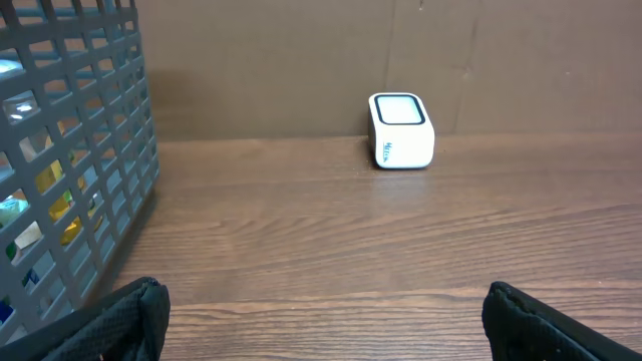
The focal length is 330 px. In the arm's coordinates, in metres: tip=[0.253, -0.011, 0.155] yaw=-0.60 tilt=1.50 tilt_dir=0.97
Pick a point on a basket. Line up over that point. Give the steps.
Basket: at (83, 111)
Where the gripper would land: below the image
Gap right in the image ≈ -0.177 m
Gap up in the image ≈ 0.168 m
Image right, in the arm's axes = (cos(yaw), sin(yaw)) = (cos(-0.60), sin(-0.60)) = (0.825, -0.565)
Image up, in the arm's axes = (-sin(yaw), cos(yaw)) = (0.565, 0.825)
Move = gap right × image right + gap up × image up = -0.177 × (0.825, -0.565) + 0.168 × (0.565, 0.825) = (-0.051, 0.239) m
Goal = tip + move = (0.253, -0.011) + (-0.051, 0.239) = (0.202, 0.228) m
Distance to move = √((-0.051)² + 0.239²) = 0.244 m
Lined up before moving (within 0.02 m)? 0.244 ≥ 0.02, so no
